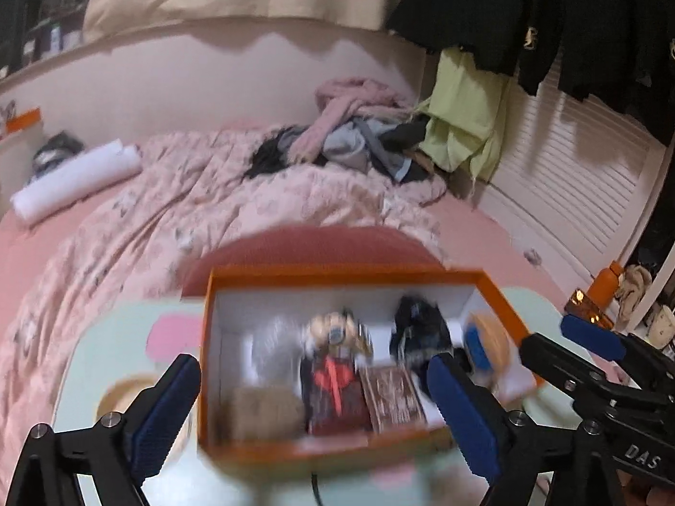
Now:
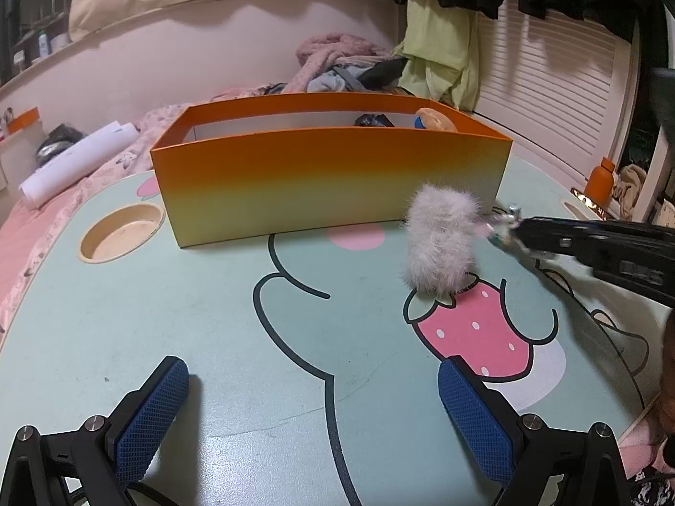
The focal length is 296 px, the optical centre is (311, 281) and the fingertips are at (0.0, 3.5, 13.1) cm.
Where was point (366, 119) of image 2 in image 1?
[415, 307]
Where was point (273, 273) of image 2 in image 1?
out of view
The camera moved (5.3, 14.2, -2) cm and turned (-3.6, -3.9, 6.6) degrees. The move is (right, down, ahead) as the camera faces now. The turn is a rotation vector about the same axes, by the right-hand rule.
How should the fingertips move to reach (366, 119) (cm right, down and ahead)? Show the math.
Match in image 1: (415, 307)
Lens distortion: too large to triangulate
Depth by eye ≈ 23.8 cm
Right of the camera ≈ 5.0 cm
Down from the camera ≈ -14.8 cm
Offset = (right, down, depth) - fingertips = (5.0, -14.8, 23.8) - (0.0, 3.5, 13.1) = (5.0, -18.3, 10.7) cm
Would the fingertips close on that exact spot? no
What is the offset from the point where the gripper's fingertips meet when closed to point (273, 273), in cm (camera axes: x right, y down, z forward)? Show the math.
Match in image 1: out of view, so can't triangulate
Depth by eye ≈ 16.4 cm
Right of the camera = (x - centre x) * depth / focal length = (273 - 311) * 16.4 / 296 = -2.1 cm
Down from the camera = (y - centre y) * depth / focal length = (273 - 281) * 16.4 / 296 = -0.4 cm
Offset = (right, down, depth) - fingertips = (-2.1, -0.4, 16.4) - (0.0, 3.5, 13.1) = (-2.1, -3.9, 3.3) cm
Would the fingertips close on that exact spot? no
